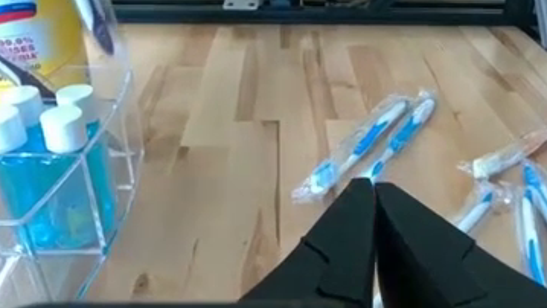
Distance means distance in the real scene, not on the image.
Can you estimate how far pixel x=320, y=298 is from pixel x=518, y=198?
0.353 meters.
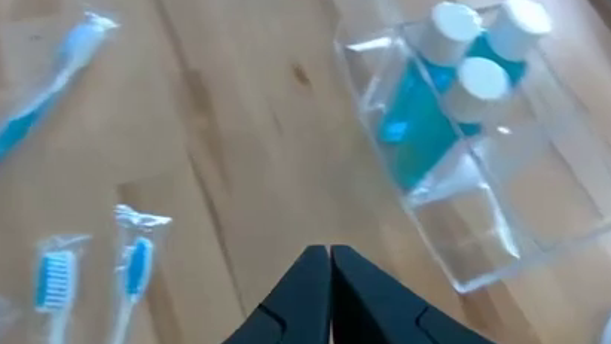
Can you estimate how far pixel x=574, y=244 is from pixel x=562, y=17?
0.191 meters.
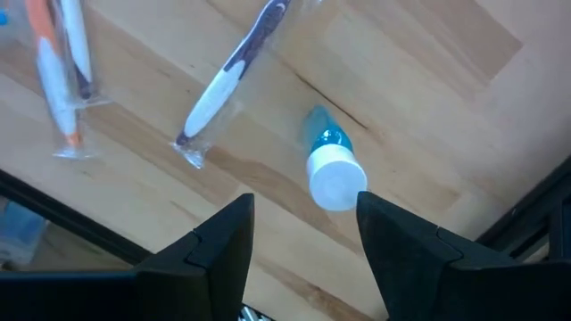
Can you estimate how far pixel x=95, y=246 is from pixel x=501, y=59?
0.326 meters.
